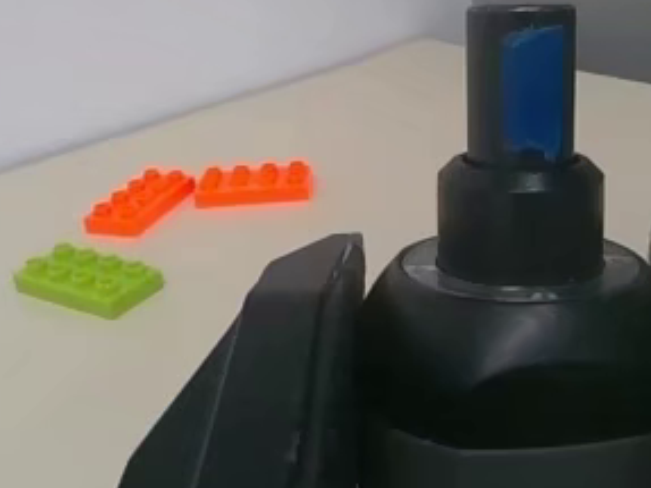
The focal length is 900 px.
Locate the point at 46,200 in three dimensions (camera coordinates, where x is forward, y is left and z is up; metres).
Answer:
(0.555, 0.165, 0.026)

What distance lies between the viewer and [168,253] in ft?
1.547

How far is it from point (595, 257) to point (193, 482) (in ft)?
0.139

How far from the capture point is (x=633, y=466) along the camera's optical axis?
0.078m

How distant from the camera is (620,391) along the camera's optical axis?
0.253 ft

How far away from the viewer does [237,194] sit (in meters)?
0.515

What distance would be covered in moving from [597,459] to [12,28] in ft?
1.935

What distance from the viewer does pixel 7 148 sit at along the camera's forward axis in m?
0.619

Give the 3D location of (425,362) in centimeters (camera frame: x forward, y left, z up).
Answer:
(8.1, -0.9, -1.1)

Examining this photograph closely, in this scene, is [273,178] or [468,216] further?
[273,178]

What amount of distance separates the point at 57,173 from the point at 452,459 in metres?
0.552

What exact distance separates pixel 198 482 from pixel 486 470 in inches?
1.03

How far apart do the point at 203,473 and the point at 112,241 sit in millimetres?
438

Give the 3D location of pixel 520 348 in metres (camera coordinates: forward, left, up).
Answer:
(0.078, -0.017, -0.009)

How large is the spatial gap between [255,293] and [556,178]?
0.097 feet

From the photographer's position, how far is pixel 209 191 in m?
0.517

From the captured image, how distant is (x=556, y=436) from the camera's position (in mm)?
77

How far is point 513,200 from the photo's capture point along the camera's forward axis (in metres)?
0.081

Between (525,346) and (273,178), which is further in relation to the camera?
(273,178)

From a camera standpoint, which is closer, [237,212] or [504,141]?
[504,141]

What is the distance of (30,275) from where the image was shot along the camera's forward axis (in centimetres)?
44.4
